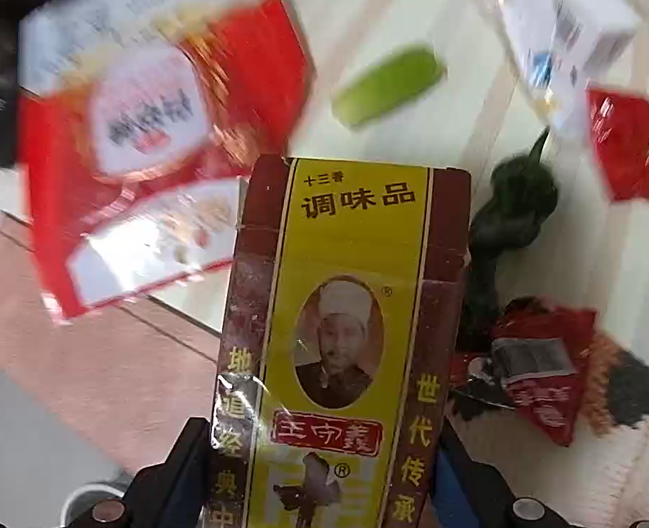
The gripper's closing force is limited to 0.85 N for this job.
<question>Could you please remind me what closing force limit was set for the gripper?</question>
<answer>0.85 N</answer>
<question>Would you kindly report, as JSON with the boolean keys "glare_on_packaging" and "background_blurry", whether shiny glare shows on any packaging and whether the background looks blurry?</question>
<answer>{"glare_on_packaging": true, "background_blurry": true}</answer>
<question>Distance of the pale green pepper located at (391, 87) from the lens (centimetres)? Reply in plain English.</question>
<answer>From the lens, the pale green pepper located at (391, 87) is about 20.3 centimeters away.</answer>
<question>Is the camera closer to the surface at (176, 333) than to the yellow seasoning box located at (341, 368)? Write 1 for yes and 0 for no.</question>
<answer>0</answer>
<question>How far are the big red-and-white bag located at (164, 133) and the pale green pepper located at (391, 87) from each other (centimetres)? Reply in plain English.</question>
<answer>The direct distance between the big red-and-white bag located at (164, 133) and the pale green pepper located at (391, 87) works out to 11.1 centimeters.</answer>
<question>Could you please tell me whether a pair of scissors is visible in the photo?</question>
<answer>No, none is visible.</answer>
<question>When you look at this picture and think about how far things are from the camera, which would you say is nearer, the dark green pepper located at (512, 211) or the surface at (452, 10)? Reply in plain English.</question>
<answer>Between the dark green pepper located at (512, 211) and the surface at (452, 10), the one closer to the camera is the dark green pepper located at (512, 211).</answer>
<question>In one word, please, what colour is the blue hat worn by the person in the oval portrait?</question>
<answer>White</answer>
